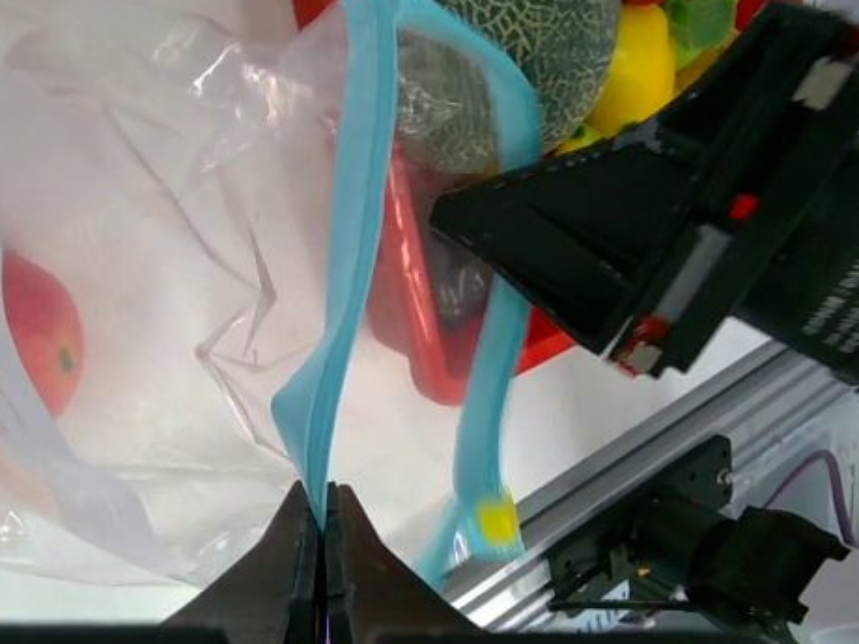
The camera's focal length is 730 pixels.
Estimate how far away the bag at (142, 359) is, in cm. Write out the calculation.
Physical size ≈ 27.6 cm
Edges: (125, 4), (154, 580)
Size in the image = √((154 − 125)² + (580 − 4)²) = 577 px
Depth = focal length × physical size ÷ size in the image = 730 × 27.6 ÷ 577 = 34.9 cm
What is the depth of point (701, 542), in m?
0.519
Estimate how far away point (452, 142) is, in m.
0.306
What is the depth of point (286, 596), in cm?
8.6
